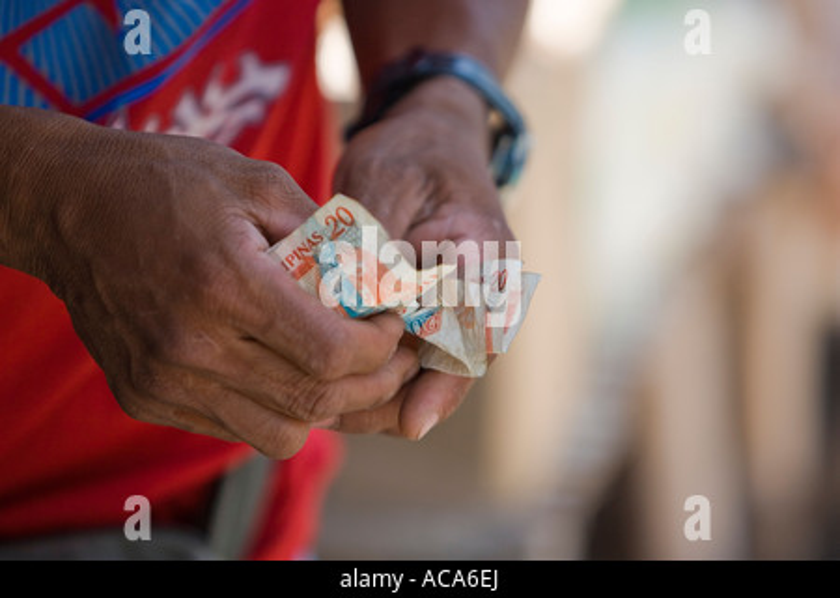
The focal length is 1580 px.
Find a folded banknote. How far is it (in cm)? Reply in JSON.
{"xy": [409, 290], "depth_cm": 66.1}
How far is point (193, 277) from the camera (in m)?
0.606
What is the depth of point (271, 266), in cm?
61.6
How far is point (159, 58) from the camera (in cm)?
72.4
